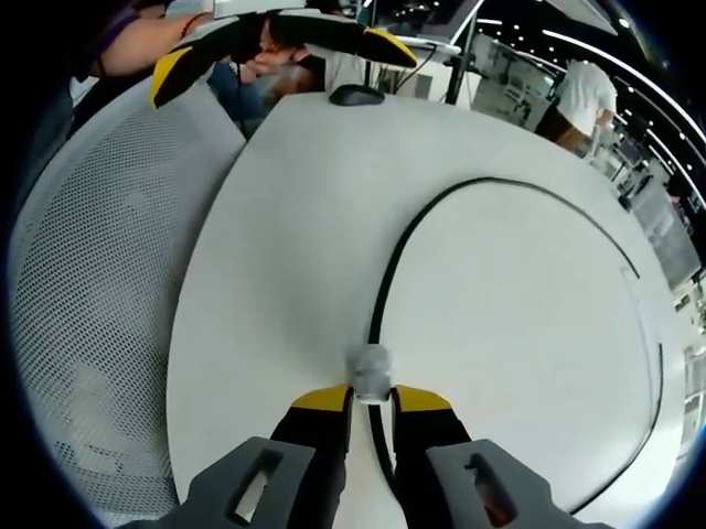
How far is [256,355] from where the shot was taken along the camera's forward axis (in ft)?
0.406

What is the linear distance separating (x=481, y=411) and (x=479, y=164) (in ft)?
0.932

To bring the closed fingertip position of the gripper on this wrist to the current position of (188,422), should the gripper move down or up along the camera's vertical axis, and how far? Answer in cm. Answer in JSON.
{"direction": "down", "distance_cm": 3.2}

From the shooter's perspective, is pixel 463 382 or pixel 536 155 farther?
pixel 536 155

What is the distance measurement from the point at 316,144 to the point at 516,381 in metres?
0.306

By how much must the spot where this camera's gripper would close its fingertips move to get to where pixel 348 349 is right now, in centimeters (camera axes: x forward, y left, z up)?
(0.6, 1.3, 1.8)

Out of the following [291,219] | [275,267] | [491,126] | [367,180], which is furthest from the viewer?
[491,126]

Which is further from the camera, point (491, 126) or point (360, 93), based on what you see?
point (491, 126)

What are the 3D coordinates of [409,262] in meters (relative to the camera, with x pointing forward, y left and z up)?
(0.167, -0.033, 0.008)

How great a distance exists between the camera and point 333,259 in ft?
0.534

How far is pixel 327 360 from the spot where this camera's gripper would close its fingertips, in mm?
28

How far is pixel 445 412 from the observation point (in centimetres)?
7.5

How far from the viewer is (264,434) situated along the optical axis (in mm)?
100

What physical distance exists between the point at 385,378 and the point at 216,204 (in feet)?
0.682

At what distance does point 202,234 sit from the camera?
16.6cm

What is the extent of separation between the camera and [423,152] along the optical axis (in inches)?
9.98

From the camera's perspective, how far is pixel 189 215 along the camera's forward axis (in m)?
0.180

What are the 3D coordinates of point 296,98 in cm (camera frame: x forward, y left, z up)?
(34.7, 13.2, 34.3)

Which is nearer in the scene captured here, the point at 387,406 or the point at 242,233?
the point at 387,406

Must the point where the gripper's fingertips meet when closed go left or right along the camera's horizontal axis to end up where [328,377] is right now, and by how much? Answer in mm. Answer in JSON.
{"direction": "left", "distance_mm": 24}

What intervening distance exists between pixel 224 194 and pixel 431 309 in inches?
8.42

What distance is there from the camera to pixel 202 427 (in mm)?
94

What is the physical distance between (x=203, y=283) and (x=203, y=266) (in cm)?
1.6

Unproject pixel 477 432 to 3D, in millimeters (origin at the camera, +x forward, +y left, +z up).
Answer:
(107, -70, -98)

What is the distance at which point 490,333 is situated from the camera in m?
0.143

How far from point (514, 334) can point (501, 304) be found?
25 mm

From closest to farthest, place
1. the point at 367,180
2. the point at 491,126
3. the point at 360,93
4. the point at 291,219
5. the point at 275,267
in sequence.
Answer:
the point at 275,267, the point at 291,219, the point at 367,180, the point at 360,93, the point at 491,126
